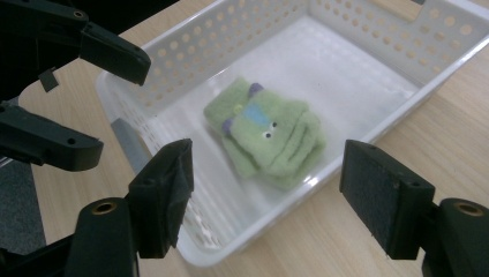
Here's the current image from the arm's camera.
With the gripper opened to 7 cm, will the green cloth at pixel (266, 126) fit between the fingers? no
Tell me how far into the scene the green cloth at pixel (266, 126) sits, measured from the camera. 23.4 cm
